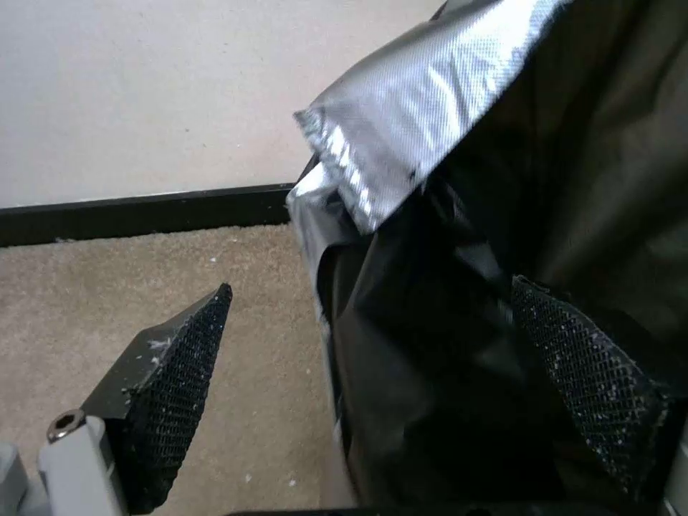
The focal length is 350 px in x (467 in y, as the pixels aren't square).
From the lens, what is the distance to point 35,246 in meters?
0.52

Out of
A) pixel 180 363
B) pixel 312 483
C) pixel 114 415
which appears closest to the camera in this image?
pixel 114 415

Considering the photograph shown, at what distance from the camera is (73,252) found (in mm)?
510

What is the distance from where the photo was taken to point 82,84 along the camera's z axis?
0.40 metres

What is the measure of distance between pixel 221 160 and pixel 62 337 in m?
0.27

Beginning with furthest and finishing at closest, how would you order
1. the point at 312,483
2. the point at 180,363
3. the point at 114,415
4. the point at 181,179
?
1. the point at 181,179
2. the point at 312,483
3. the point at 180,363
4. the point at 114,415

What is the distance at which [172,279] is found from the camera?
1.613ft

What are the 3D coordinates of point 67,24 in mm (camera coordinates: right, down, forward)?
(-291, -188, 363)

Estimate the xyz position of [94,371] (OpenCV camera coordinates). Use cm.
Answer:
(-30.8, 10.1, 42.5)

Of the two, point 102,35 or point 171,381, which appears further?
point 102,35

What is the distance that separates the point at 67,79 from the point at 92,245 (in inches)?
7.59

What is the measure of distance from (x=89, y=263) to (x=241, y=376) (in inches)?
10.89

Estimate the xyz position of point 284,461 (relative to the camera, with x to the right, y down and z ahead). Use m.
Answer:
(-0.065, 0.164, 0.380)

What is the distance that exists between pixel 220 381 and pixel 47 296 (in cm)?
27.5

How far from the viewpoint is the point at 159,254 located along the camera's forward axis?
1.678 ft

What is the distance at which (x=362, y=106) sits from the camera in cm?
14.9

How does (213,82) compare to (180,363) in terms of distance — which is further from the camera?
(213,82)

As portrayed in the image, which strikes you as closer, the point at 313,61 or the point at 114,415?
the point at 114,415

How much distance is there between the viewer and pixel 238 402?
409mm

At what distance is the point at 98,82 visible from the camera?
1.314 ft

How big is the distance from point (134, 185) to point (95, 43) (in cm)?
15.0

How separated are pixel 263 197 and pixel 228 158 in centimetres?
6.4

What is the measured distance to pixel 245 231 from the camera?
1.752ft
